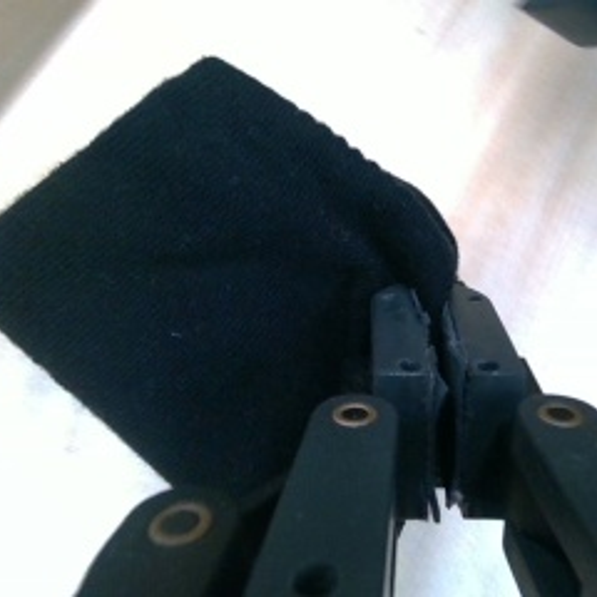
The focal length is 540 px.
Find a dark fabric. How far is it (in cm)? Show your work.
Position in the image: (177, 272)
Edges: (82, 400), (337, 138)
Size in pixels = sqrt((337 - 82)**2 + (400 - 138)**2) = 366 px
Actual size ~ 7.3 cm
Distance from the camera = focal length * actual size / size in pixels = 540 * 7.3 / 366 = 10.8 cm
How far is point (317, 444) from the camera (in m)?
0.066
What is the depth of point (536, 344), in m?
0.147
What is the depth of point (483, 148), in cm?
15.5
